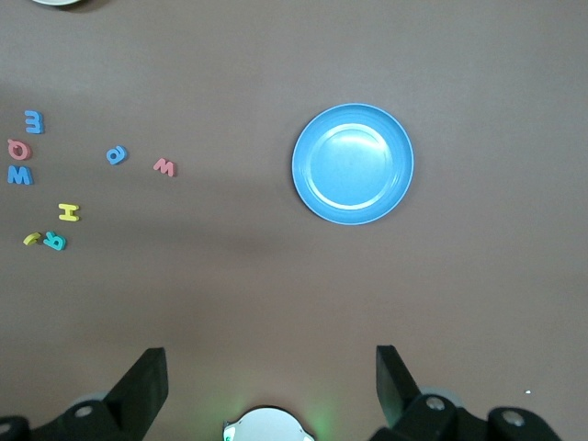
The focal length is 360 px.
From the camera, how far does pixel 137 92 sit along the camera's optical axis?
585 millimetres

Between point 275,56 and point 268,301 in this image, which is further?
point 268,301

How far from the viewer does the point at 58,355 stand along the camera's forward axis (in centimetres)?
71.3

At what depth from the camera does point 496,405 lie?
694 millimetres

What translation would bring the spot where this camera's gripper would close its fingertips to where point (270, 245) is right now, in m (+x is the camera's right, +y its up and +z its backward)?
(-0.035, 0.017, -0.474)

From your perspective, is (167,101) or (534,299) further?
(534,299)

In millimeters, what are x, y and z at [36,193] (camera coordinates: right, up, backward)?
(-467, 51, -633)

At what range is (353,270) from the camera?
2.104ft

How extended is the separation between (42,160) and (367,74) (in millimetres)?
576

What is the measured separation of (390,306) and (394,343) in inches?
3.05

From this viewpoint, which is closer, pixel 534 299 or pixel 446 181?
pixel 446 181

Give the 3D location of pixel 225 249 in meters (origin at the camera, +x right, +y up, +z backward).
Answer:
(-0.127, -0.050, -0.643)

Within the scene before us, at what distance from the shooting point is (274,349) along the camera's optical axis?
68.6 cm

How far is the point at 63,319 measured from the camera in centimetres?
69.3

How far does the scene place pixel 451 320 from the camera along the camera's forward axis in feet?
2.150

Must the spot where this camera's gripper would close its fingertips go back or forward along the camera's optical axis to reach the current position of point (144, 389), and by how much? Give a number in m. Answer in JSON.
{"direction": "back", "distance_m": 0.038}

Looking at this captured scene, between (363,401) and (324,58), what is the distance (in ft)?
2.096

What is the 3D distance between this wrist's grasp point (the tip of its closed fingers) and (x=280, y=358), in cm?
56.6

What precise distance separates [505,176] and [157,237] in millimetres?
614

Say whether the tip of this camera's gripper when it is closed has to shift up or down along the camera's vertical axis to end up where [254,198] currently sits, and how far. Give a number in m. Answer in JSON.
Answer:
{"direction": "up", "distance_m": 0.100}

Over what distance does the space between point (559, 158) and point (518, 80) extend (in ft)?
0.481

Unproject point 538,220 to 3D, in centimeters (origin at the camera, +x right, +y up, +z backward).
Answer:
(41.7, 0.3, -60.5)

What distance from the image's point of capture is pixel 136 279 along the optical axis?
2.183ft

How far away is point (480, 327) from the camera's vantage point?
2.154 ft

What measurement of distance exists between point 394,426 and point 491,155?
59.7 centimetres
